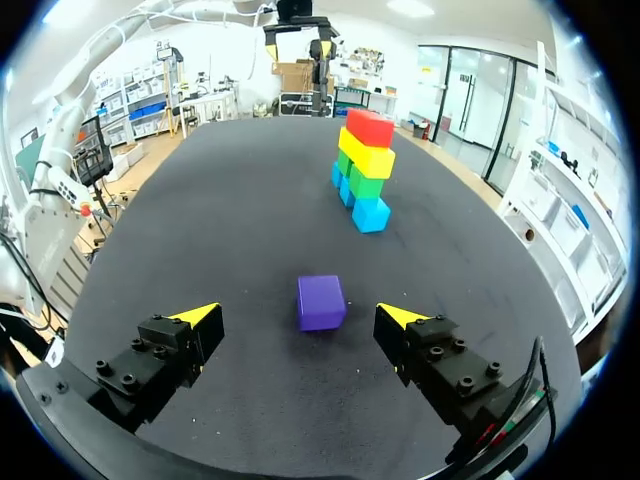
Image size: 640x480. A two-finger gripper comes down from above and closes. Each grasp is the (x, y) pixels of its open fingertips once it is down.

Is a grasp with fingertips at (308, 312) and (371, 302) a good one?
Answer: No

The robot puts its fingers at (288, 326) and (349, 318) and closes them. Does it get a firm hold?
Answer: Yes

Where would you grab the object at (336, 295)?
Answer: [[283, 313], [350, 306]]

